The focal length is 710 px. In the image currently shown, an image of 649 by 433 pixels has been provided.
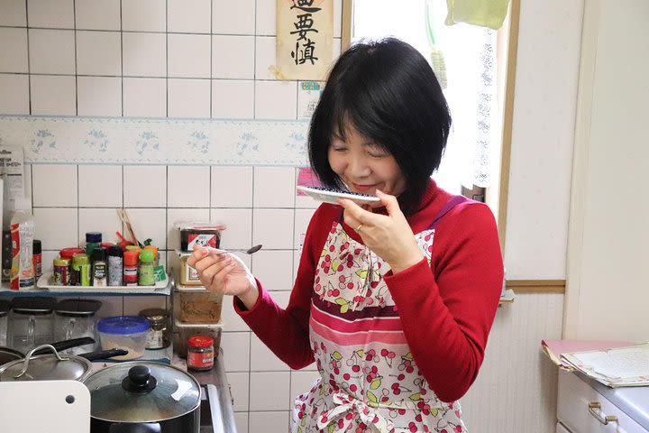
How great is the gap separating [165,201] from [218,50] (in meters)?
0.52

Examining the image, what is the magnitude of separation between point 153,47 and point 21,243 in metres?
0.72

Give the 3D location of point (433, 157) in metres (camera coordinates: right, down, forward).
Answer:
(0.18, -0.10, 1.18)

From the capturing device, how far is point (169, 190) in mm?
2285

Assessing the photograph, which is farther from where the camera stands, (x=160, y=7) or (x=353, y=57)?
(x=160, y=7)

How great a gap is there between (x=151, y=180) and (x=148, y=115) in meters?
0.21

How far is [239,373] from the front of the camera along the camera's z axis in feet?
7.93

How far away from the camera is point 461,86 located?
2.47m

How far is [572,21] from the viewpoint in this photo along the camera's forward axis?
2396 mm

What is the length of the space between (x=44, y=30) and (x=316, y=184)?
37.9 inches

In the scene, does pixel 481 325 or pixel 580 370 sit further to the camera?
pixel 580 370

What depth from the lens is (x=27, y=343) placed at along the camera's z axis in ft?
7.02

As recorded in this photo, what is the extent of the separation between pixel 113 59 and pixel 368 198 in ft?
4.66

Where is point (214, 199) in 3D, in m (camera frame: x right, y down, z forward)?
(-0.36, -0.05, 2.31)

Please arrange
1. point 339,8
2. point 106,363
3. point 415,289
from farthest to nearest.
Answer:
point 339,8
point 106,363
point 415,289

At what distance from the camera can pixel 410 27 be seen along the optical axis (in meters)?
2.45

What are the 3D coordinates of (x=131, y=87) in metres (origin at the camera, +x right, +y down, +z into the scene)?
(-0.61, -0.41, 2.23)

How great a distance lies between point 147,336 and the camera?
218cm

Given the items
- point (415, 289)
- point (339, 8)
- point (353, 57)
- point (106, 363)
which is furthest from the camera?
point (339, 8)

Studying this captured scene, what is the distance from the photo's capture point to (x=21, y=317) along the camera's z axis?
2.17 m

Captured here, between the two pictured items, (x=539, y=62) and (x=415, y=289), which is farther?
(x=539, y=62)

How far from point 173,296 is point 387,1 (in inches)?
48.7

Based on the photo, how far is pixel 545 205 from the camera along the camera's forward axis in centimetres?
247
